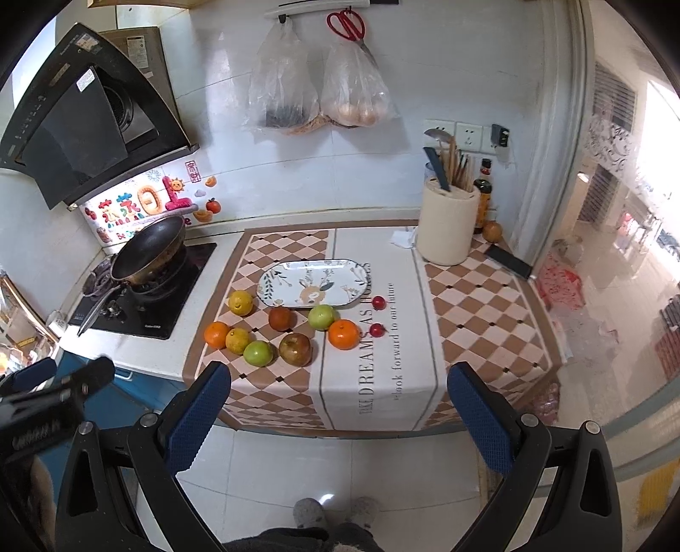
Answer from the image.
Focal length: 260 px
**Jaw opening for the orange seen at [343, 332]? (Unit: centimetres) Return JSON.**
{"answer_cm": 6.4}

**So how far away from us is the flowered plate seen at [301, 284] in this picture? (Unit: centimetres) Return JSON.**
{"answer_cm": 65.8}

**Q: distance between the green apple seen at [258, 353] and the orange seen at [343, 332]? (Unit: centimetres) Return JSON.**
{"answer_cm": 17.5}

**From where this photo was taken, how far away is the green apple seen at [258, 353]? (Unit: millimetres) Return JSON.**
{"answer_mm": 495}

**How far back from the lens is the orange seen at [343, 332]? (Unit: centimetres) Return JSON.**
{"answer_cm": 51.0}

